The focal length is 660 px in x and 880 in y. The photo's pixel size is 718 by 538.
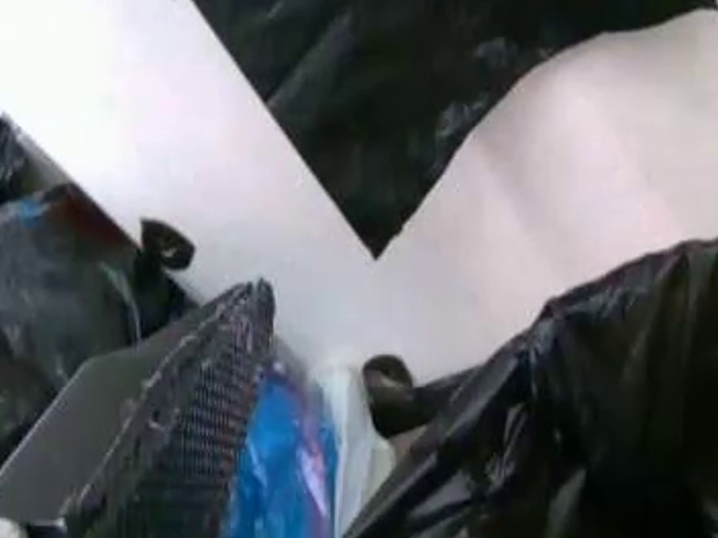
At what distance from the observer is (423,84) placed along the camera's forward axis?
0.492m

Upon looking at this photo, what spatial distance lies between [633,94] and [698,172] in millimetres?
85

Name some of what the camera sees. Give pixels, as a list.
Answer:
- bag [700, 496]

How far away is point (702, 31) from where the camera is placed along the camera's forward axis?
0.459 meters

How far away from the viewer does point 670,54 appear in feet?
1.566

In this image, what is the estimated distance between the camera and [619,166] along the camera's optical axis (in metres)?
0.555

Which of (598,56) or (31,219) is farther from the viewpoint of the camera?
(31,219)

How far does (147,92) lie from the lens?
0.692m

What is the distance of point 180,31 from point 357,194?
0.243 meters

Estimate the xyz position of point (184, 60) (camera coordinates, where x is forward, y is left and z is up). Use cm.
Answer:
(64.6, 15.7, 14.5)

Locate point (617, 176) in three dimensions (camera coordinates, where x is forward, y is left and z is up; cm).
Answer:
(56.1, -23.0, 6.3)

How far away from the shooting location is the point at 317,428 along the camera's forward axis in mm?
780

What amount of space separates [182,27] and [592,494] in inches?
18.34

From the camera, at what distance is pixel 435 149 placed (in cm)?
50.9

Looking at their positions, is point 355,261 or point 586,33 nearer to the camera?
point 586,33

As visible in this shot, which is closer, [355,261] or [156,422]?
[156,422]

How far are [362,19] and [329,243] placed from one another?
30.7 cm

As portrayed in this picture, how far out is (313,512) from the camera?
73.1 centimetres
